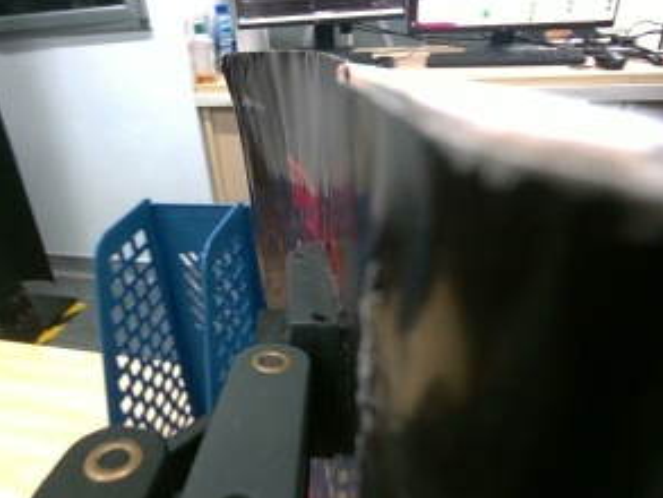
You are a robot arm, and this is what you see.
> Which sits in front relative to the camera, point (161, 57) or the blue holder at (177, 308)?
the blue holder at (177, 308)
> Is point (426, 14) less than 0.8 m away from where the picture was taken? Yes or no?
no
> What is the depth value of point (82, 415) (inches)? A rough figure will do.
around 21 in
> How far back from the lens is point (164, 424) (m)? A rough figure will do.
around 0.45 m
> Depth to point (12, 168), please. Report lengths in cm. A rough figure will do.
around 145 cm
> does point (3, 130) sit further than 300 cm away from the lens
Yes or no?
no
